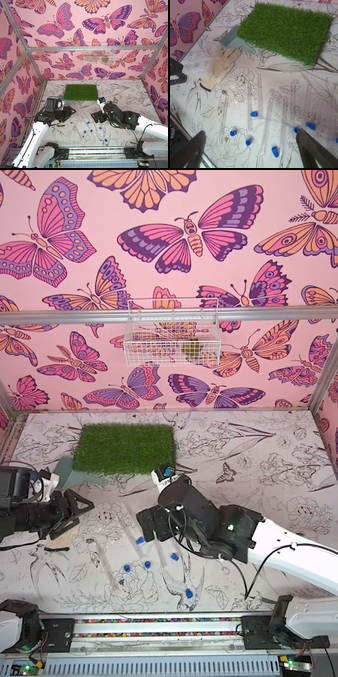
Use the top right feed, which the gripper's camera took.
The side offset from the fingertips to the cream glove at column 221, row 65 works out to 13.2 cm to the left.
In the gripper's forward direction, the gap from the tips to the cream glove at column 221, row 65 measures 32.6 cm.
The gap from the gripper tips to the grey-green brush at column 235, row 40 is around 42.7 cm.
